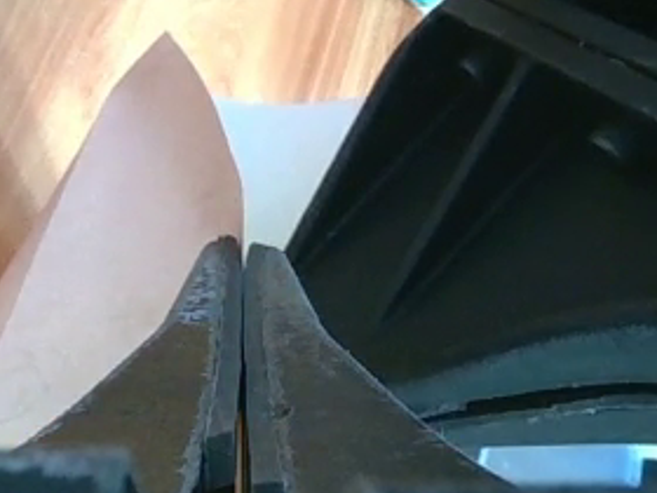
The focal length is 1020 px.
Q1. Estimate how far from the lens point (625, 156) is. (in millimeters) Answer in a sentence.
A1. It's about 143 mm away.

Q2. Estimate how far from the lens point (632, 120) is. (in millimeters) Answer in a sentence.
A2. It's about 138 mm away.

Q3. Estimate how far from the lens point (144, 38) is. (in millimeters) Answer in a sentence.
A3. It's about 286 mm away.

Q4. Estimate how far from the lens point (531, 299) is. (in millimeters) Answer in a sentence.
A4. It's about 147 mm away.

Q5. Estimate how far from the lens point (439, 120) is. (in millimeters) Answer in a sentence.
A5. It's about 170 mm away.

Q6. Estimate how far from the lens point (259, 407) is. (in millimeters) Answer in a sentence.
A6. It's about 90 mm away.

